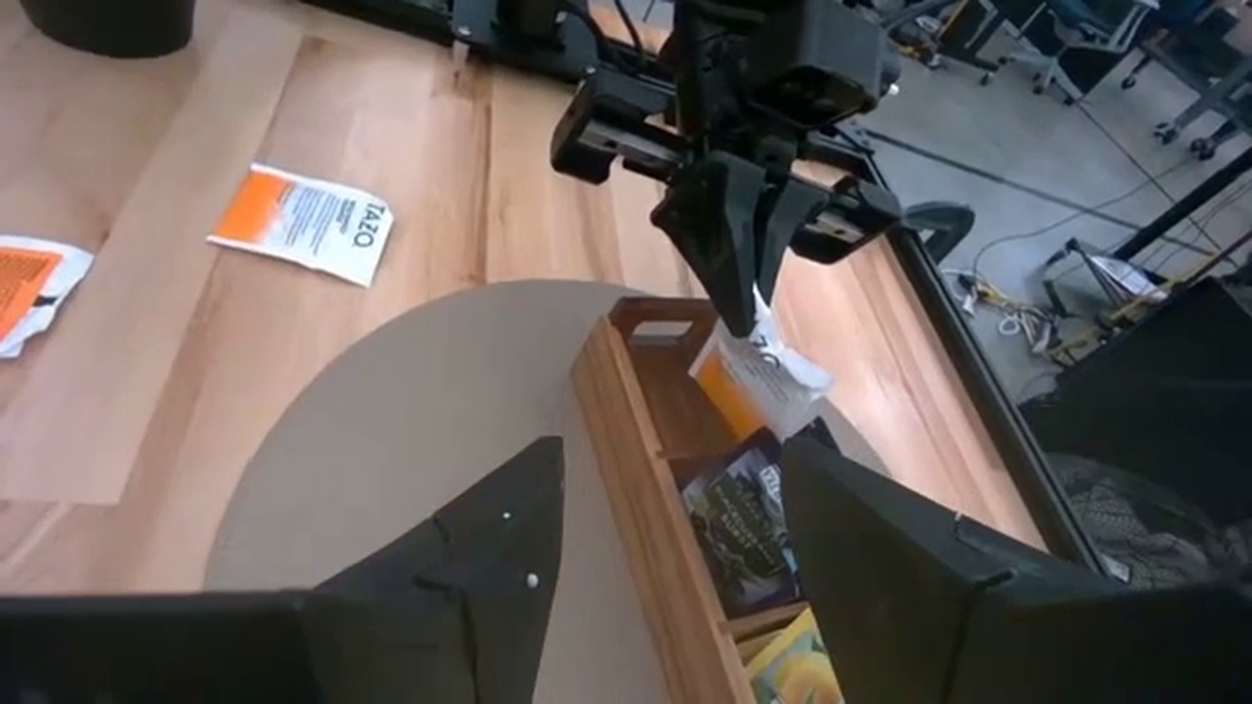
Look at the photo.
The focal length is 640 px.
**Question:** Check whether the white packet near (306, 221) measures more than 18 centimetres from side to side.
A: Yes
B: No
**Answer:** B

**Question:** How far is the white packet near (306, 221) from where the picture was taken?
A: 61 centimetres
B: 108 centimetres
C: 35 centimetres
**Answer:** C

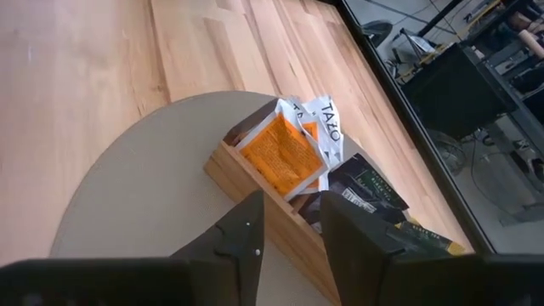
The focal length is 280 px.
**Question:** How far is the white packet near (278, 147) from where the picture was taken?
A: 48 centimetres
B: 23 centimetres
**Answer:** B

